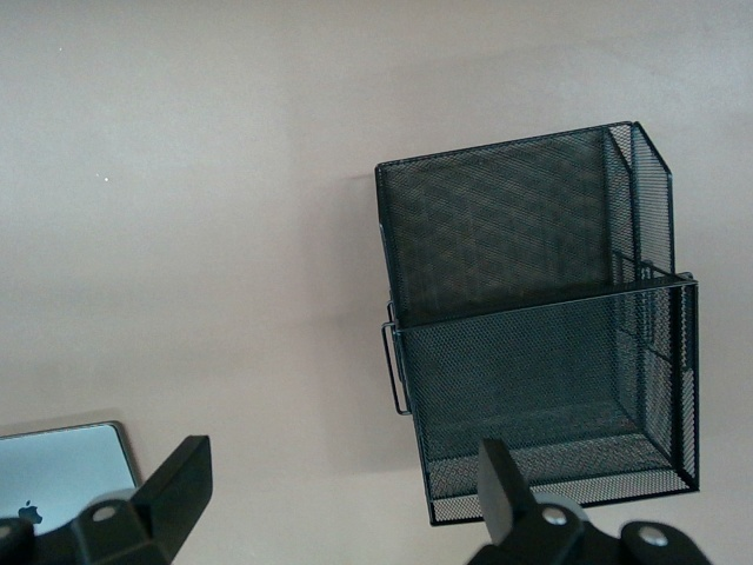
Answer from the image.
Where's the basket located at (540,341) relative to the claw, left or right?
right
What's the range from the camera to the basket located at (540,341) (centimetres)?
53.4
